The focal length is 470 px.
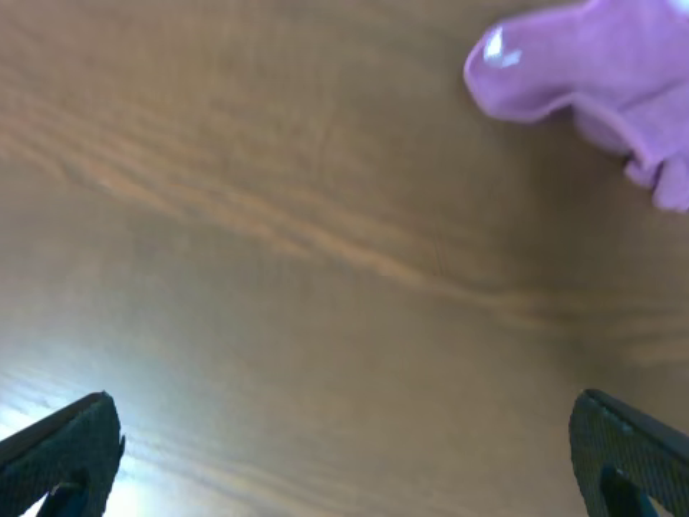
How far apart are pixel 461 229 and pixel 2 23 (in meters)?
0.391

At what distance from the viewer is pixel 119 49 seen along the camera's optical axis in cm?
36.0

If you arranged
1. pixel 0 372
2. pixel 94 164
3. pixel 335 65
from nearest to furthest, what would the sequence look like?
pixel 0 372 → pixel 94 164 → pixel 335 65

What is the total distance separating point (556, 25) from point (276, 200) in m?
0.287

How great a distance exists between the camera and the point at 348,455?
33.3 cm

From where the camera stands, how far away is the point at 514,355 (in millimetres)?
366

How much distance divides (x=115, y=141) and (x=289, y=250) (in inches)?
6.10

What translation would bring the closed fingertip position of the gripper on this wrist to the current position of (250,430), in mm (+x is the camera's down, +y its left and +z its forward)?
(86, 64, 231)

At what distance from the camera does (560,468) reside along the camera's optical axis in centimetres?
35.6

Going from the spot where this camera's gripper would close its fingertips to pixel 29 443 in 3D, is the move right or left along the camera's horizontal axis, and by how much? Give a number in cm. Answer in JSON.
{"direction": "left", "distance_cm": 4.7}

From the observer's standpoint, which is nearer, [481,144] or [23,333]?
[23,333]

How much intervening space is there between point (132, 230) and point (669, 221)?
0.447 m

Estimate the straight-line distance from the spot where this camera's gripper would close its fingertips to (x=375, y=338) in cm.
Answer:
25.9

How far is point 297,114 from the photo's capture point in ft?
1.228

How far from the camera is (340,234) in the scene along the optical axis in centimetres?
36.2

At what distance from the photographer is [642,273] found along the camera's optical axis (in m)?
0.397

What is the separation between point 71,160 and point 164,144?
0.068m

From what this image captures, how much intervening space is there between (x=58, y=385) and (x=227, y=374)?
0.371 ft

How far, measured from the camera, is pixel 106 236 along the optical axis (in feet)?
1.096

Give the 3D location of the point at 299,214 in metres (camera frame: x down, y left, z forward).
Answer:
(-0.034, 0.035, 0.359)

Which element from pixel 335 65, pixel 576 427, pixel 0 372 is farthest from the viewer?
pixel 335 65

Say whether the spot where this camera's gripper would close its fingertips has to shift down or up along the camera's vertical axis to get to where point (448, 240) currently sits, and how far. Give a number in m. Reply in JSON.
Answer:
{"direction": "up", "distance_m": 0.049}

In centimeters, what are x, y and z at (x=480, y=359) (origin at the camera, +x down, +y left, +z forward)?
(7.8, -10.5, 36.1)

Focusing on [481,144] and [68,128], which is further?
[481,144]

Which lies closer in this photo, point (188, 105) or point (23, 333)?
point (23, 333)

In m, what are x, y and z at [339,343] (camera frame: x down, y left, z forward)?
(0.063, 0.004, 0.347)

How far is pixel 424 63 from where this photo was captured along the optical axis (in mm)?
401
